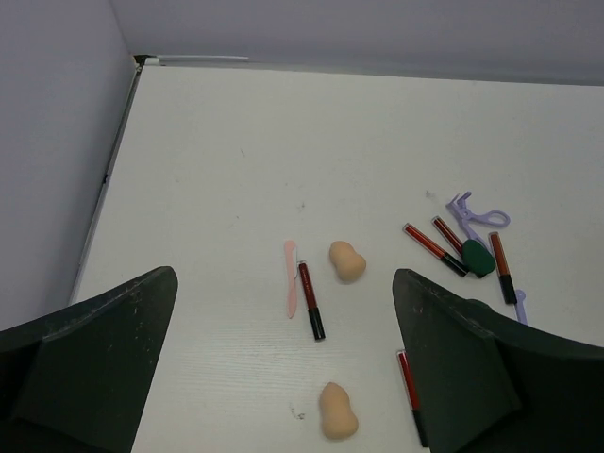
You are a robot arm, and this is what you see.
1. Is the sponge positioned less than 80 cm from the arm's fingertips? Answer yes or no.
Yes.
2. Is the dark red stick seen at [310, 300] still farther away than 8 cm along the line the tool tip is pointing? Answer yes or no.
Yes.
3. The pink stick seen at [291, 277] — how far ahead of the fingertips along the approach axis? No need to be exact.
18 cm.
